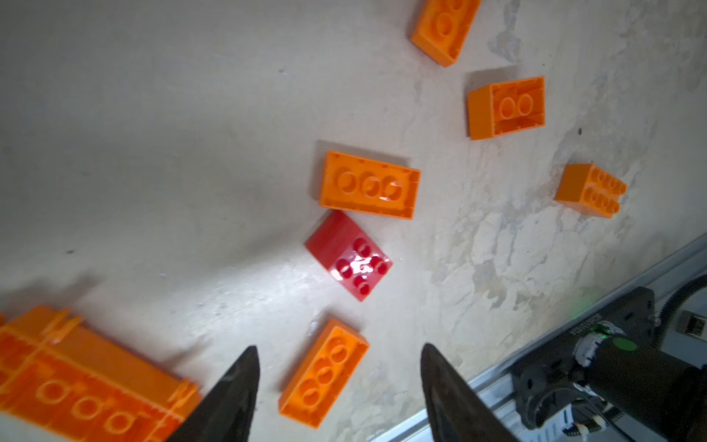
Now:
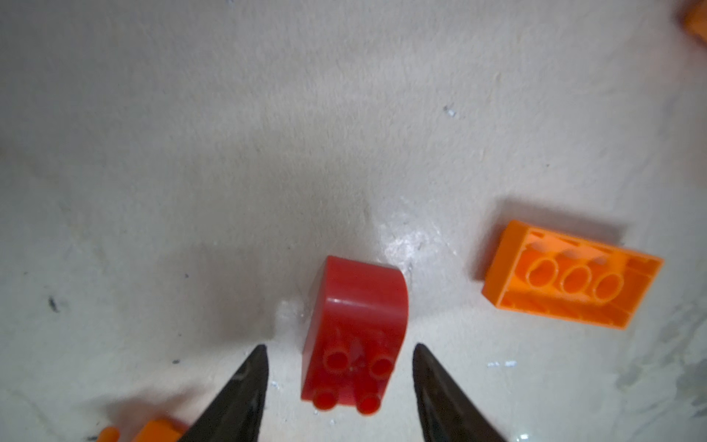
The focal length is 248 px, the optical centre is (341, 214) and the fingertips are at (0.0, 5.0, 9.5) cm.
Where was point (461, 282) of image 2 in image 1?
[307, 200]
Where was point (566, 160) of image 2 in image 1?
[364, 112]
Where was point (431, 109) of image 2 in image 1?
[271, 70]
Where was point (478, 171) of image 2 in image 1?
[308, 113]
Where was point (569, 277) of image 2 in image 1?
[367, 185]
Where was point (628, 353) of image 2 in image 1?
[434, 254]
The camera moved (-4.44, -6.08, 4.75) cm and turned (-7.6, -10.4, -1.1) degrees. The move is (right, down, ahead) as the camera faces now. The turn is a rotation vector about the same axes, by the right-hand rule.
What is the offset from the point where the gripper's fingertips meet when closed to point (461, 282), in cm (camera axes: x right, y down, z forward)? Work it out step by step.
Match in image 1: (307, 200)
Lens distortion: small
With the camera's turn undone = (307, 200) rotated by (7.6, 10.4, 1.1) degrees = (353, 166)
Parallax in y = 166 - 282 = -116 px
Pixels from centre = 166 - 214 = -48 px
Depth = (focal length * move down - pixels from centre * move ahead) / parallax = (248 * (-6.08) - (-48) * 4.75) / (-116) = (-1507.84 - (-228)) / (-116) = -1279.84 / (-116) = 11.0 cm
Right of the camera = (x - centre x) * depth / focal length = (461 - 341) * 11.0 / 248 = 5.3 cm
Down from the camera = (y - centre y) * depth / focal length = (282 - 214) * 11.0 / 248 = 3.0 cm
Offset = (right, down, depth) - fingertips = (5.3, 3.0, 11.0) - (0.0, 5.0, 9.5) = (5.3, -2.0, 1.5) cm
Between the fingers? no
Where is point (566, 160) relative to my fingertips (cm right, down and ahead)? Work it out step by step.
Match in image 1: (364, 112)
Lens distortion: small
With the camera's turn undone = (364, 112) rotated by (7.6, 10.4, 1.1) degrees = (417, 67)
Parallax in x = 417 - 566 = -149 px
Pixels from centre = 417 - 341 = 76 px
Depth = (focal length * move right - pixels from centre * move ahead) / parallax = (248 * (-4.44) - 76 * 4.75) / (-149) = (-1101.12 - 361) / (-149) = -1462.12 / (-149) = 9.8 cm
Right of the camera: about 9.0 cm
Down from the camera: about -2.0 cm
Offset = (right, down, depth) - fingertips = (9.0, -2.0, 9.8) - (0.0, 5.0, 9.5) = (9.0, -7.0, 0.3) cm
Between the fingers? no
